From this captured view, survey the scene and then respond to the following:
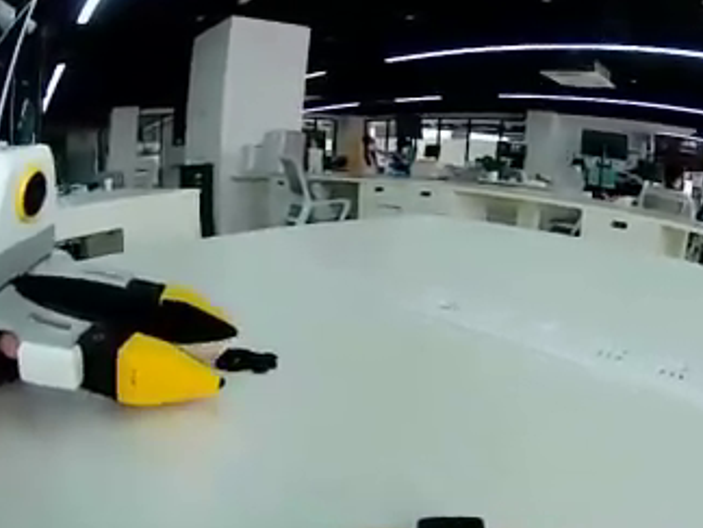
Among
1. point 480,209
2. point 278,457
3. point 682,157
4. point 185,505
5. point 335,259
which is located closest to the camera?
point 185,505

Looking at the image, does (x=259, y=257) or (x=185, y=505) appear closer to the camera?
(x=185, y=505)

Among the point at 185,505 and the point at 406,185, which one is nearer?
the point at 185,505

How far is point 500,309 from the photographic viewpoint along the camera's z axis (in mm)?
330

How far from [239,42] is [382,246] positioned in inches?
175.50

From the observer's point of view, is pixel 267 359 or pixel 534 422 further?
pixel 267 359

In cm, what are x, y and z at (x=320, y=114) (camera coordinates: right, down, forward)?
(-45.2, -187.8, 553.5)

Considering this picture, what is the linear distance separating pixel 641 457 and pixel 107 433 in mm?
221

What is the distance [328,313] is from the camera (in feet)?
1.055

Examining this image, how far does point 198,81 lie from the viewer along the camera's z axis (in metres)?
4.671

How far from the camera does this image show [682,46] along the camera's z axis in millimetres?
2984

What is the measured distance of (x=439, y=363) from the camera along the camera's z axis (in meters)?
0.234

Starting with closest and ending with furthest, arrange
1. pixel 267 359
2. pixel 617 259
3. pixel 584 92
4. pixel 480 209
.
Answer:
pixel 267 359
pixel 617 259
pixel 480 209
pixel 584 92

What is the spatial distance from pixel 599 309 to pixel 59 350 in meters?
0.372

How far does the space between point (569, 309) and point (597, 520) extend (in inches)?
9.93

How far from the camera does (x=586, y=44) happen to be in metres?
3.601

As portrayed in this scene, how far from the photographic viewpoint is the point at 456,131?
483.2 centimetres

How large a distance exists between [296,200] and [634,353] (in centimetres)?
327.6

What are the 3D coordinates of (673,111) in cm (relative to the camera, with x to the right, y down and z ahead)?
(337.0, -186.0, 391.9)

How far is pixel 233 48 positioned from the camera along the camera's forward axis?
166.01 inches

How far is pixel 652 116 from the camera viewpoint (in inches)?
161.21

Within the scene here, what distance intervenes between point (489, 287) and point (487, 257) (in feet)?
0.525

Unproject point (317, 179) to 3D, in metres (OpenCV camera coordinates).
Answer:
(-0.267, -0.639, 3.415)
